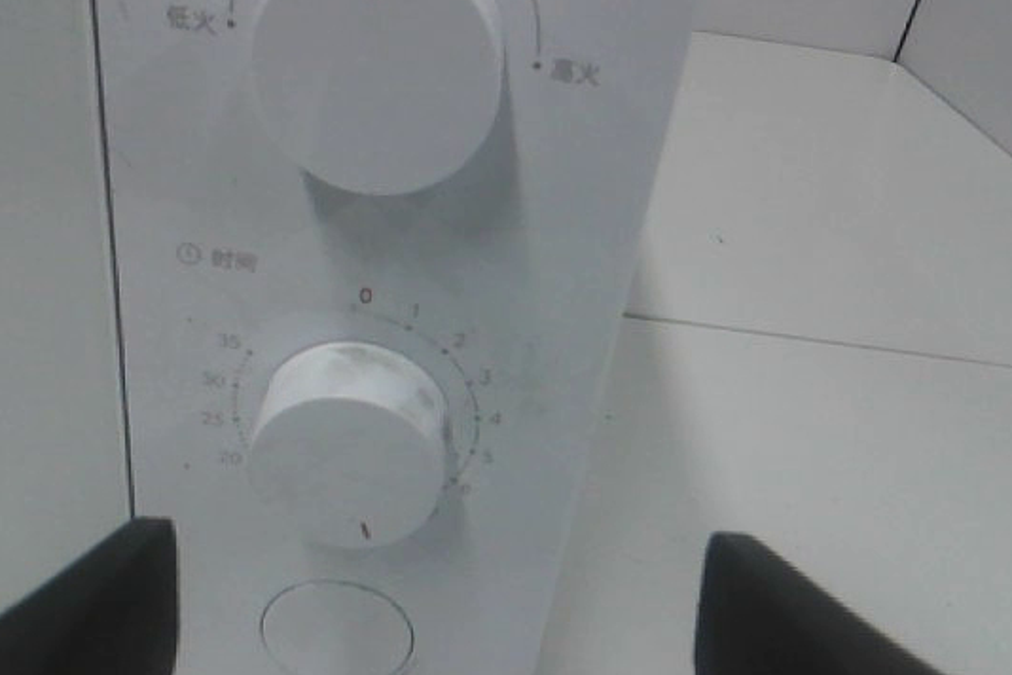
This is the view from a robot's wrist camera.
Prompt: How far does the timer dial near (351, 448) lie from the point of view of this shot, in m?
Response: It's roughly 0.171 meters from the lens.

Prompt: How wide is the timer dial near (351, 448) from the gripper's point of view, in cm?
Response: Somewhere near 3.5 centimeters.

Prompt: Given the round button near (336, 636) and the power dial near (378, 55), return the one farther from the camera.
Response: Farther: the round button

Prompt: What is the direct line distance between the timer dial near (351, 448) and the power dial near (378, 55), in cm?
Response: Straight line: 7.0 centimeters.

